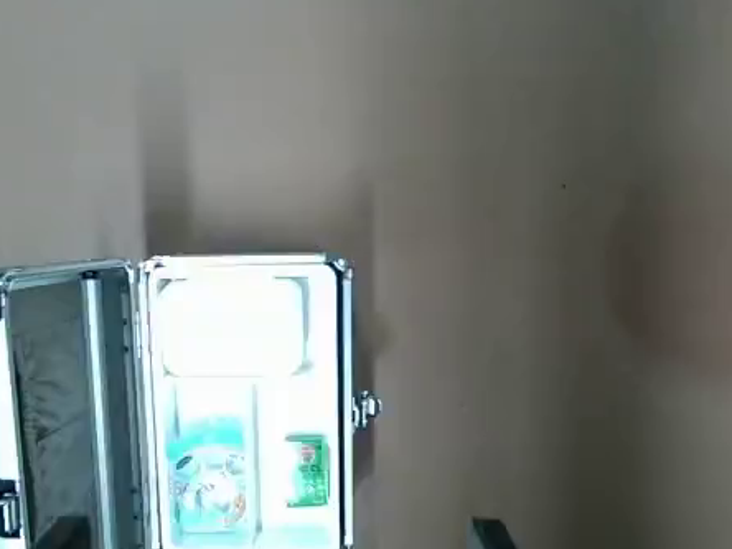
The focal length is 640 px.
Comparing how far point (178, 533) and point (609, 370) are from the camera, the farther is point (609, 370).
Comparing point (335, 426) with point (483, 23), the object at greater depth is point (483, 23).
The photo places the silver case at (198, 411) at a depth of 0.515 m.
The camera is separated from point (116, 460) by 0.479 m.
